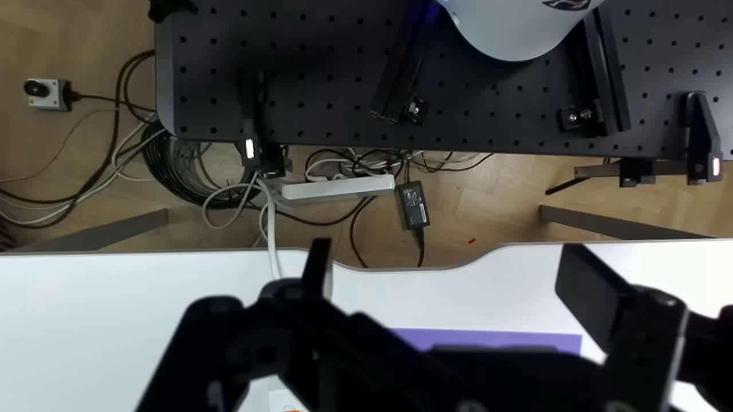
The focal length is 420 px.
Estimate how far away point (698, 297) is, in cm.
56.8
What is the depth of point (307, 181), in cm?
115.3
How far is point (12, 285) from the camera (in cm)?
48.5
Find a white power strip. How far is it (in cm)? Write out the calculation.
Location: (375, 185)
Edge pixels: (282, 195), (395, 183)
Size in pixels = √((395 - 282)² + (195 - 183)²) = 114 px
True size ≈ 30.5 cm
Distance = focal length × true size / size in pixels = 420 × 30.5 / 114 = 112.4 cm
